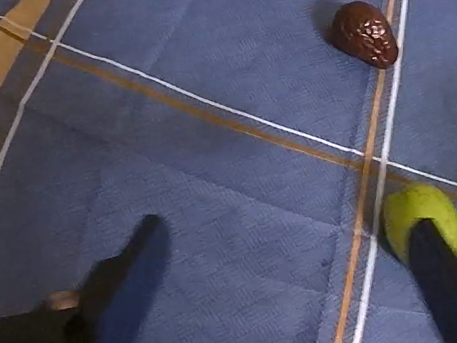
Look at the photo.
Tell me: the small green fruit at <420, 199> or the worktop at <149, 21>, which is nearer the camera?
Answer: the small green fruit
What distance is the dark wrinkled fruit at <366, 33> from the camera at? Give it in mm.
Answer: about 215 millimetres
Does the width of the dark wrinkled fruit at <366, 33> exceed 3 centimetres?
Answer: yes
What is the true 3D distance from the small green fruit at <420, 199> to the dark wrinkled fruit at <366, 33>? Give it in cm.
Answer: about 9.6 centimetres
